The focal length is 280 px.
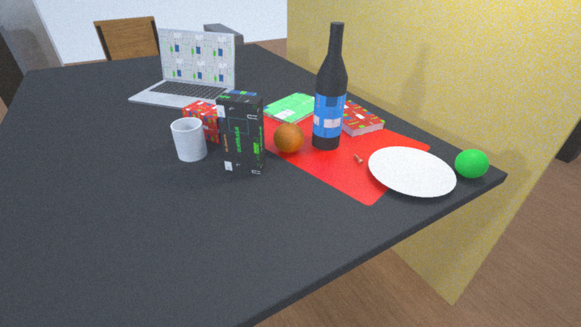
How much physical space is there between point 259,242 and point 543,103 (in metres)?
0.84

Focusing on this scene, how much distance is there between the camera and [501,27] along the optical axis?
79.5 cm

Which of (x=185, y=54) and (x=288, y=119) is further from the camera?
(x=185, y=54)

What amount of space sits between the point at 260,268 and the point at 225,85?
0.79m

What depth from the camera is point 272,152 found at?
0.74m

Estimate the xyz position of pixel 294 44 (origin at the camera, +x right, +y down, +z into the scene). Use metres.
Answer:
(0.022, -0.730, 1.734)

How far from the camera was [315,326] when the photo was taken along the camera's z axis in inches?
46.09

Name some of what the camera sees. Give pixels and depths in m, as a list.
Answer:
- plate (412, 171): 0.674 m
- ball (471, 163): 0.625 m
- book (291, 108): 0.929 m
- mug (189, 139): 0.666 m

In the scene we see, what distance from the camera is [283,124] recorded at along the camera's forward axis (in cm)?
71.3

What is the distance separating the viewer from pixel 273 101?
1003 millimetres

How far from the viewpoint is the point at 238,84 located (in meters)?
1.14

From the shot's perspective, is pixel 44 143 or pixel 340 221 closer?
pixel 340 221

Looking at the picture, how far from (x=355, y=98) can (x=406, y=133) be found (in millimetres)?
270

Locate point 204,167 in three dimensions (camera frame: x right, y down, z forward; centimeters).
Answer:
(-20.7, 1.0, 68.2)

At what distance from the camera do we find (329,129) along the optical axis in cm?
71.1

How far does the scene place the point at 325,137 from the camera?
2.378 ft

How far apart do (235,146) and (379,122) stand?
1.445ft

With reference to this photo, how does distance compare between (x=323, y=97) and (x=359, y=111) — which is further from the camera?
(x=359, y=111)
